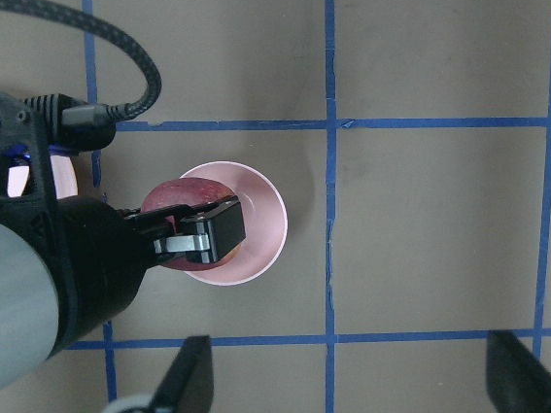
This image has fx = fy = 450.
How far is the bowl @ (263,228) beyond where the jaws currently end, along the gripper axis? In cm, please. Reply in plain English. Answer: That'd be 31.8 centimeters.
How far left/right must the TCP travel to sit in line with the bowl @ (263,228)? In cm, please. Reply in plain English. Answer: About 6.7 centimeters to the left, I think.
